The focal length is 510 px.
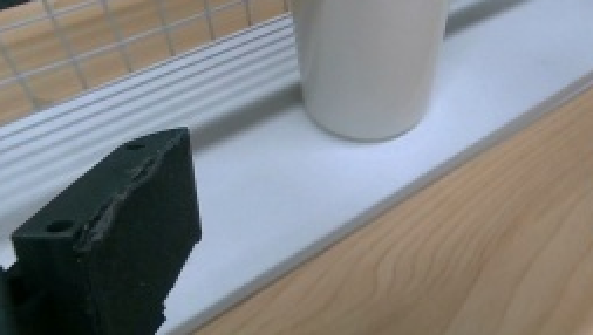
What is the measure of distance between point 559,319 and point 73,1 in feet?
1.23

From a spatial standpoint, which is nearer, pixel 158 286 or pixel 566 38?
pixel 158 286

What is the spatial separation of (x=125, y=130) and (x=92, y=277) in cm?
20.6

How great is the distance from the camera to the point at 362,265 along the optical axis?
0.717ft

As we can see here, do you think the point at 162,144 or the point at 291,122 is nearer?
the point at 162,144

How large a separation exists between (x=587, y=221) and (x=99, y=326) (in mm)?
220

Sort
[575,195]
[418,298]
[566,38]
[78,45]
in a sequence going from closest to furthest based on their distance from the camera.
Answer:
[418,298], [575,195], [566,38], [78,45]

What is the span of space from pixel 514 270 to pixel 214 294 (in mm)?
125

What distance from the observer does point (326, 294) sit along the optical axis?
0.695 feet

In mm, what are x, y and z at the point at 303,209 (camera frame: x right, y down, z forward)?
(4, 18, 223)

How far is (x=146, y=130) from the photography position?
0.27 metres

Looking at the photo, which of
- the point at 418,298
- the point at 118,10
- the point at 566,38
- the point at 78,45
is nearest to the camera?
the point at 418,298

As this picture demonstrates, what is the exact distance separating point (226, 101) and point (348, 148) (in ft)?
0.24

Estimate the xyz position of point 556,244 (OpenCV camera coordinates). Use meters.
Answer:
(0.117, 0.035, 0.216)

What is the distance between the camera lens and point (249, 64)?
0.965ft

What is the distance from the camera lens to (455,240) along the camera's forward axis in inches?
8.76

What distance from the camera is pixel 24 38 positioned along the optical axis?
0.35 meters

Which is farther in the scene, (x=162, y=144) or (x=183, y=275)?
(x=183, y=275)

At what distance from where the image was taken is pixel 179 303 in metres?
0.20

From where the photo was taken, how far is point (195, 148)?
0.25 metres

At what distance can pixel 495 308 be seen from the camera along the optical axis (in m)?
0.20

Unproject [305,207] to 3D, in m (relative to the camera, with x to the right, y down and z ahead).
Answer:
(0.005, 0.017, 0.224)

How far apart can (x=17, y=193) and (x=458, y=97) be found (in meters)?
0.22
